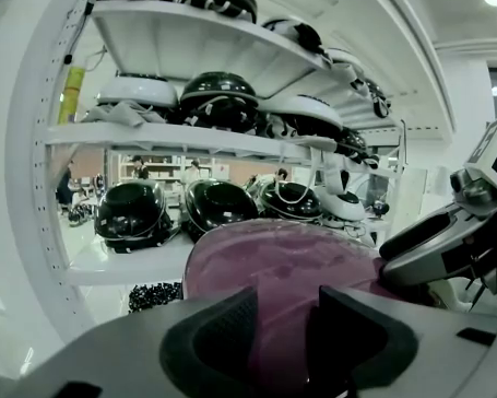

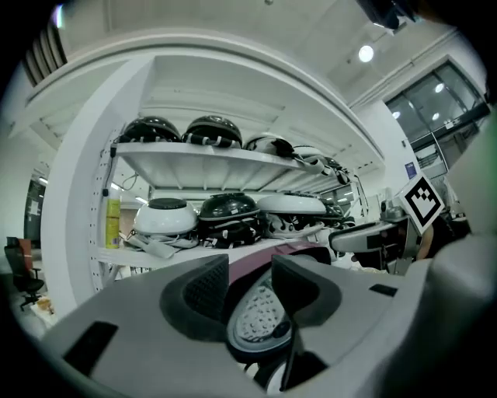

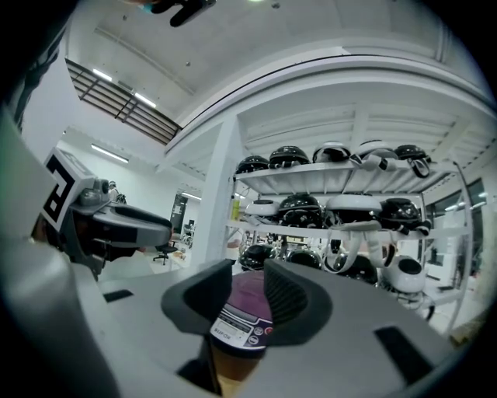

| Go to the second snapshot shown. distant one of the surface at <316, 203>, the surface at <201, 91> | The surface at <201, 91> |
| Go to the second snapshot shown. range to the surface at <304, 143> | 1.997 meters |
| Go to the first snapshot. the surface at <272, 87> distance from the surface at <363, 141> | 0.617 meters |
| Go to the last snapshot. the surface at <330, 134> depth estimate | 1.429 meters |
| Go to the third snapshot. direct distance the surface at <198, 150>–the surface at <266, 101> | 1.502 meters |
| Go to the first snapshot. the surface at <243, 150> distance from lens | 0.527 meters |
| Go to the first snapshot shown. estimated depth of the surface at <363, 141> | 0.711 meters |
